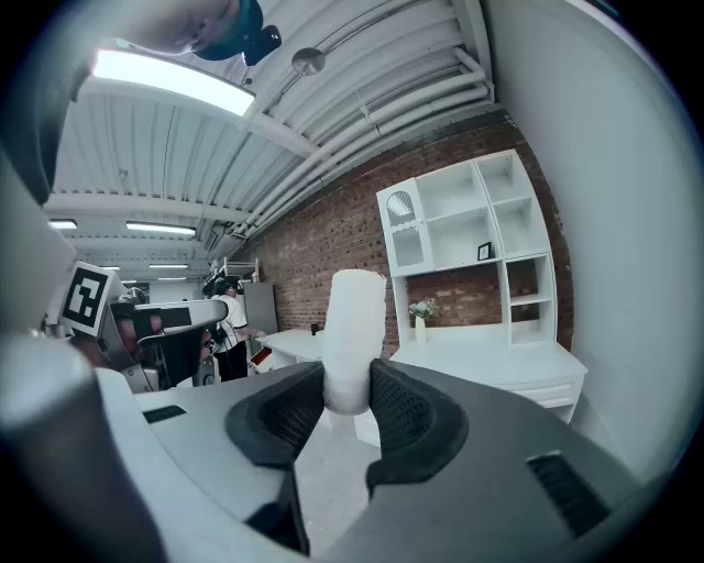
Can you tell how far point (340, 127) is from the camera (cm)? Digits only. 140.2
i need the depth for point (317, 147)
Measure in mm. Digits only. 1615
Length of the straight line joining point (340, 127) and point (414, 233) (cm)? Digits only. 145.8
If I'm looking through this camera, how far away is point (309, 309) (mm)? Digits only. 2068
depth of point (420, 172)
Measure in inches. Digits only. 49.1
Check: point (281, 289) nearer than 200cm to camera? no
